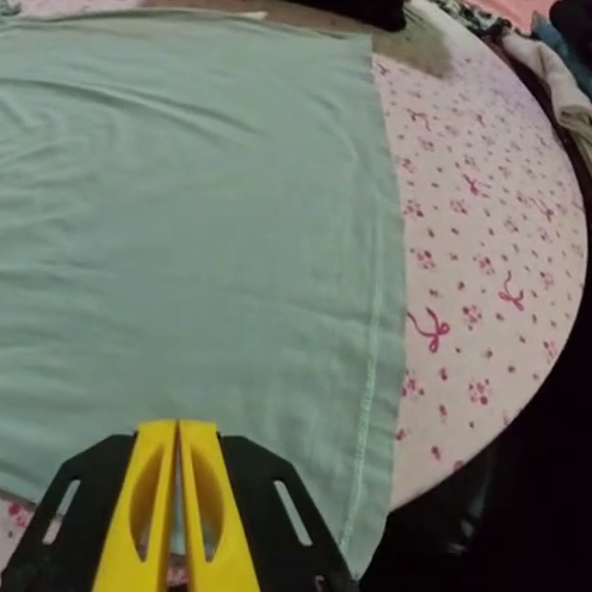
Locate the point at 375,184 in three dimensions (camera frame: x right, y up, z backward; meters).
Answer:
(0.065, 0.090, -0.325)

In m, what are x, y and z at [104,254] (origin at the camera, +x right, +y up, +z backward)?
(-0.116, 0.031, -0.230)

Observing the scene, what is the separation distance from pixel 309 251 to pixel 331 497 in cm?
15.3

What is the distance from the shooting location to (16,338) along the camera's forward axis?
187 mm

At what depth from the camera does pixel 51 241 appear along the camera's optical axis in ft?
0.744

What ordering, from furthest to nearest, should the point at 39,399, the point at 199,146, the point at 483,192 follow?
the point at 483,192, the point at 199,146, the point at 39,399

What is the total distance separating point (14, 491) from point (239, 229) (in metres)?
0.209

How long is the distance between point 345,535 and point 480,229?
0.897 ft

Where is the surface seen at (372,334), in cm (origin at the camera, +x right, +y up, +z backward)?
(4.7, -2.2, -24.7)

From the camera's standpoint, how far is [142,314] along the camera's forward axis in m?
0.214

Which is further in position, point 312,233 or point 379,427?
point 312,233

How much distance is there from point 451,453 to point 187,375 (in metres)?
0.165

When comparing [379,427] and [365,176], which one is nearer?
[379,427]

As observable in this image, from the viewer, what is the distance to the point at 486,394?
25.4cm

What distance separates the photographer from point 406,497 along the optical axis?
20.5 cm

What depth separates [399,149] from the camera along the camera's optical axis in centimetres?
36.6

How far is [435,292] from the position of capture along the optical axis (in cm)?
28.4

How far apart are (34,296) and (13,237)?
55mm

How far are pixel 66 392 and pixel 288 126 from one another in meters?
0.276

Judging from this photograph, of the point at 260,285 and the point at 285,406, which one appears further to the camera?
the point at 260,285

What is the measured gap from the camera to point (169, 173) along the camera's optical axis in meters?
0.279

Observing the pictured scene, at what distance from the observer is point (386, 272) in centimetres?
27.7

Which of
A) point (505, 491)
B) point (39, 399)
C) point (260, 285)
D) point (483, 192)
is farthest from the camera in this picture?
point (505, 491)
